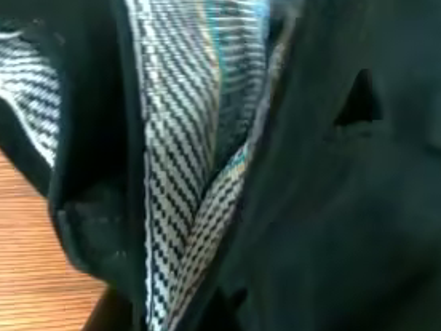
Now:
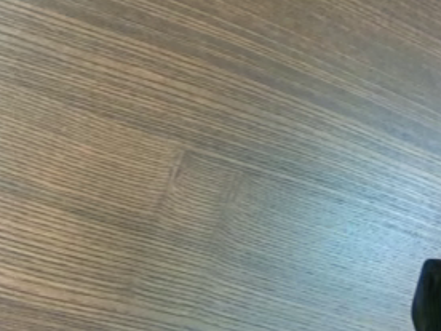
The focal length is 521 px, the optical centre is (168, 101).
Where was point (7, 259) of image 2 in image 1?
out of view
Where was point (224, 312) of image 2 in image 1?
hidden
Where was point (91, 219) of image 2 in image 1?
[61, 292]
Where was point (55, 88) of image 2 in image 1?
out of view
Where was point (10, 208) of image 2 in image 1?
out of view
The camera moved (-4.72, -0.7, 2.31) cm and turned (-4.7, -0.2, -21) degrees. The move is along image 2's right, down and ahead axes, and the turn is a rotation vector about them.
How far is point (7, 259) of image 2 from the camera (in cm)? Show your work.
In image 1: out of view, so can't triangulate
Depth ≈ 25.6 cm
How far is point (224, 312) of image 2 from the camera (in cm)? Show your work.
In image 1: hidden, so can't triangulate
Depth ≈ 29.1 cm
